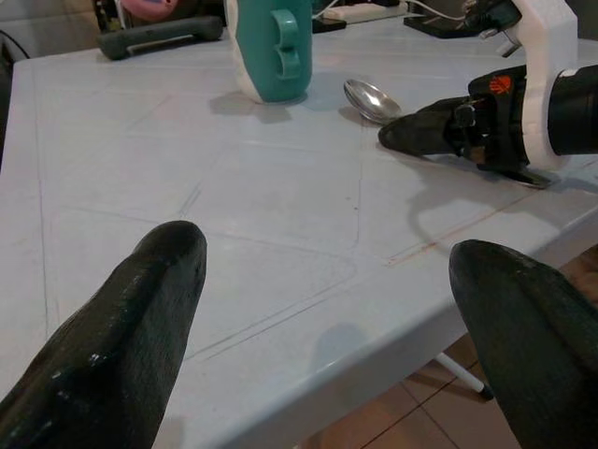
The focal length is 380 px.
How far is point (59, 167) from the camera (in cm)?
30.5
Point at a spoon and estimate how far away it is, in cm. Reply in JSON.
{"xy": [375, 105], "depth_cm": 32.5}
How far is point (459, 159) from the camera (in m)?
0.275
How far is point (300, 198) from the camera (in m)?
0.246
